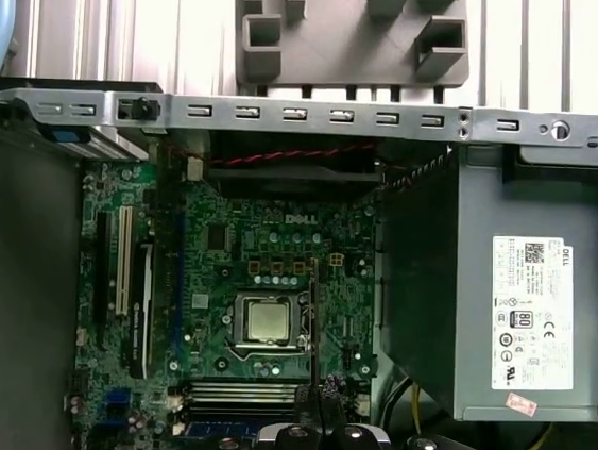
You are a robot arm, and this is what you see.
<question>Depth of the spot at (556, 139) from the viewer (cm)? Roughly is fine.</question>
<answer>In camera coordinates, the spot at (556, 139) has a depth of 21 centimetres.</answer>
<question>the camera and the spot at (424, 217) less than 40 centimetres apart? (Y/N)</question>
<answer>Y.</answer>
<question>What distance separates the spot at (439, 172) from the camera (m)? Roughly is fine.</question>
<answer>The camera sees the spot at (439, 172) at a depth of 0.24 metres.</answer>
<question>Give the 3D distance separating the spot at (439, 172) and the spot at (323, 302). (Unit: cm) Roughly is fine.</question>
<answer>The real-world distance between the spot at (439, 172) and the spot at (323, 302) is approximately 15 centimetres.</answer>
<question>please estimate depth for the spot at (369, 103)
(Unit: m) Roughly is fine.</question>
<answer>The spot at (369, 103) appears at a camera distance of 0.20 metres.</answer>
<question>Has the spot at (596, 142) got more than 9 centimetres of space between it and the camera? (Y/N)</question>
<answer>Y.</answer>
